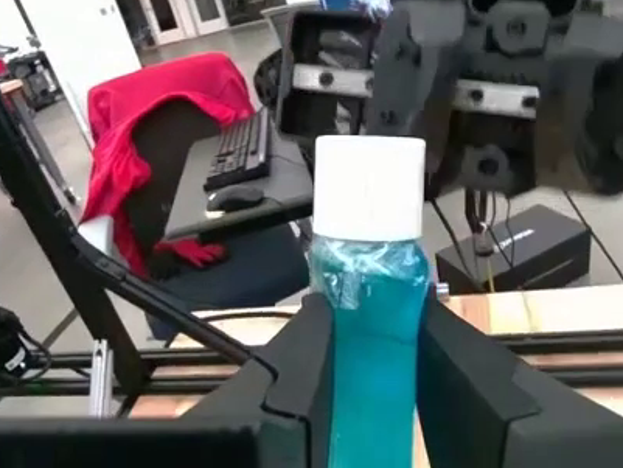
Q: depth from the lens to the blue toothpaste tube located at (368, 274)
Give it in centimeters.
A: approximately 9.7cm
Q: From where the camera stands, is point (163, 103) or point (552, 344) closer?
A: point (552, 344)
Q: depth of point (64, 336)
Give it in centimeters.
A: approximately 246.7cm
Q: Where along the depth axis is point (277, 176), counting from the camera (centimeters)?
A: approximately 111.7cm
